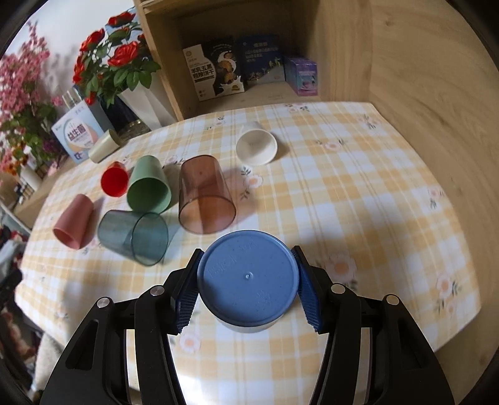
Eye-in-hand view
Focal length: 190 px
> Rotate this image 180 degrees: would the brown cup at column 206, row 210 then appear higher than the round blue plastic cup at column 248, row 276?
No
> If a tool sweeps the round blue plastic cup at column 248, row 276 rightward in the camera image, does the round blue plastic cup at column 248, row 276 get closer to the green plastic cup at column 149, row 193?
No
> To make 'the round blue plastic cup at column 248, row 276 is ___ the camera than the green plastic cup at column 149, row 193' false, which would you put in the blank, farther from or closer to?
Farther from
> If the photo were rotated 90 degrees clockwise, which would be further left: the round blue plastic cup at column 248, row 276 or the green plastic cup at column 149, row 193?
The round blue plastic cup
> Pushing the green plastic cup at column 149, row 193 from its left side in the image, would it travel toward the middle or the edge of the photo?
The middle
